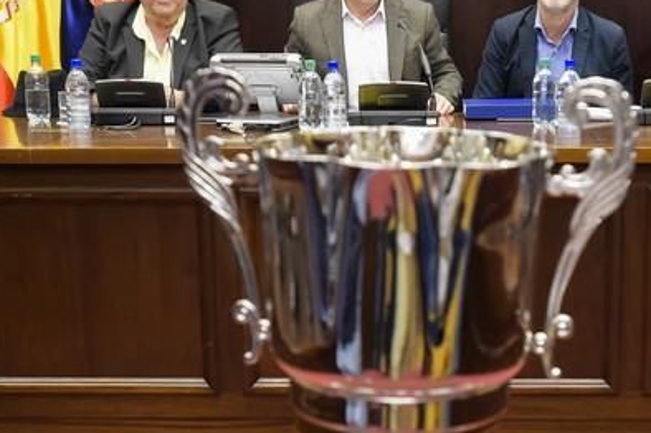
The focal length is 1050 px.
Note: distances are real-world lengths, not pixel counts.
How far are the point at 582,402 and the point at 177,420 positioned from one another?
0.94 m

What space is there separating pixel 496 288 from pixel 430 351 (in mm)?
52

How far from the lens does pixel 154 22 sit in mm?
3404

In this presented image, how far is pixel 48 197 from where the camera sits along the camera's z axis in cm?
241

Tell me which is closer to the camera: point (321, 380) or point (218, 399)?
point (321, 380)

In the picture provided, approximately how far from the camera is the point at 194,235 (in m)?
2.41

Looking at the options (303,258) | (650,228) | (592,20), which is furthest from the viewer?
(592,20)

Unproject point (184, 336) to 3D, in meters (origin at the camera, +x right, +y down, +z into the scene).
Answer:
(-0.32, 0.27, 2.45)

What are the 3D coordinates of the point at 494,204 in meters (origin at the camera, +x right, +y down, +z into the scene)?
(0.09, -0.01, 0.57)

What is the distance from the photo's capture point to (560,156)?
2209 mm

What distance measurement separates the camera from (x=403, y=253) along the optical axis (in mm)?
560

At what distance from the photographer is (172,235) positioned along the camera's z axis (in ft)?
7.92

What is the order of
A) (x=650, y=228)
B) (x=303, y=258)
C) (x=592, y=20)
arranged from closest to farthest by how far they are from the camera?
1. (x=303, y=258)
2. (x=650, y=228)
3. (x=592, y=20)

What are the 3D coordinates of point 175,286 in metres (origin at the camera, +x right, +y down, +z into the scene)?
(-0.34, 0.16, 2.43)

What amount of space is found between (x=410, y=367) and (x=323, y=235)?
9cm

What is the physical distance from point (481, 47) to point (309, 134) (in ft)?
12.0

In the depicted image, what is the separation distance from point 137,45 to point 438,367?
9.81ft

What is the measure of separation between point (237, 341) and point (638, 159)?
99 cm

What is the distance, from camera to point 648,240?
2.32 m

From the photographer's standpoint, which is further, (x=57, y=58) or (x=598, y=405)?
(x=57, y=58)

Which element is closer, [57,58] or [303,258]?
[303,258]

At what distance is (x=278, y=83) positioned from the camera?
269cm

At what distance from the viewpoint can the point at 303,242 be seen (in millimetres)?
584
